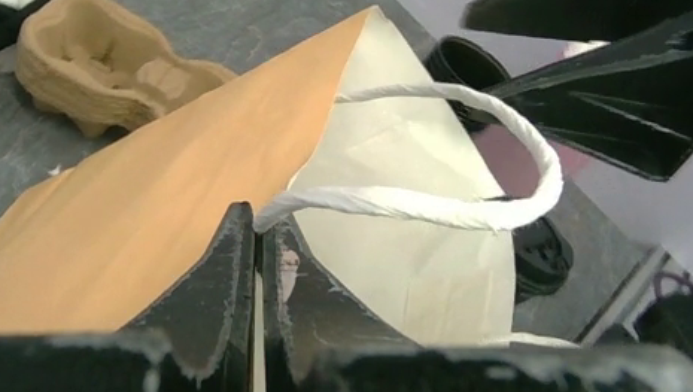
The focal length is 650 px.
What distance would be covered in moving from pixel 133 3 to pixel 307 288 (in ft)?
2.007

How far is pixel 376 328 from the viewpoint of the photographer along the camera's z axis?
8.2 centimetres

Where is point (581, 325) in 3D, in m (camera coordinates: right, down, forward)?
(0.232, 0.128, 0.691)

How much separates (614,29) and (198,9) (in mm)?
483

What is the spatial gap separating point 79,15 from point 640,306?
0.656m

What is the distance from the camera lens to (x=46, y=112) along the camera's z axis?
1.625 feet

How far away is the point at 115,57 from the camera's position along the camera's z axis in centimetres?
51.1

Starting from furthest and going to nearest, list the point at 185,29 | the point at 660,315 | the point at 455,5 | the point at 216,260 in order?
the point at 455,5 → the point at 185,29 → the point at 660,315 → the point at 216,260

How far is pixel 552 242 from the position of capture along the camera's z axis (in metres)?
0.563

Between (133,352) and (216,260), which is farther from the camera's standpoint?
(216,260)

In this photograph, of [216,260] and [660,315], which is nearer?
[216,260]

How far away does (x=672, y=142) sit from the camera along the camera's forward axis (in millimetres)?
267

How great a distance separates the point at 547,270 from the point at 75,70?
1.290ft

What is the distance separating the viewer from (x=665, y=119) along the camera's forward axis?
0.854 ft

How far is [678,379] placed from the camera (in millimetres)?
36

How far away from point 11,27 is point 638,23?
42.2 centimetres

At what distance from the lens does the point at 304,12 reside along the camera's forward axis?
78.5 cm

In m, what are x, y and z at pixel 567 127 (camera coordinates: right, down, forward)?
(0.088, -0.028, 0.271)

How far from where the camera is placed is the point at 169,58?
0.507 metres

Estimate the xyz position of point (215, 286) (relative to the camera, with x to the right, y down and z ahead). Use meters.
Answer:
(-0.019, 0.013, 0.095)

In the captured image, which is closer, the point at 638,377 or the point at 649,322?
the point at 638,377

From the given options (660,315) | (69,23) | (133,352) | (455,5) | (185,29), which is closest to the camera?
(133,352)

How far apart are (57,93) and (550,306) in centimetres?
51.0
